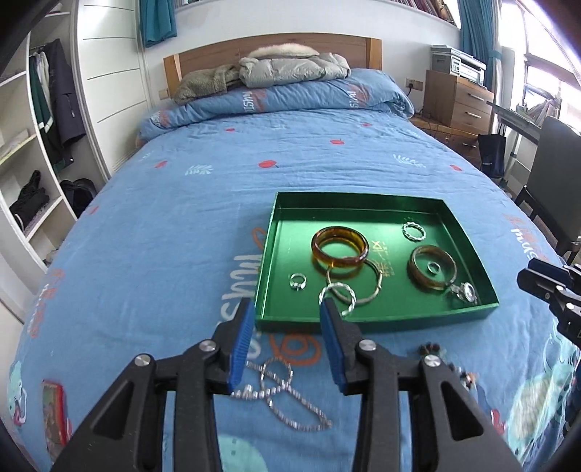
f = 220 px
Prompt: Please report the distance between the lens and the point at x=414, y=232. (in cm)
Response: About 31.0 cm.

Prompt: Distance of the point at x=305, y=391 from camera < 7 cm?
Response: No.

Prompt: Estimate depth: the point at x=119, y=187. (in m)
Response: About 0.553 m.

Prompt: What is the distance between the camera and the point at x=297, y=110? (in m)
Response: About 0.973 m.

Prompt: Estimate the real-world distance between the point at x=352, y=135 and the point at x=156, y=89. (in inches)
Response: About 62.5 in.

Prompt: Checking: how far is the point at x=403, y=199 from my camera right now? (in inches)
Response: About 13.0 in.

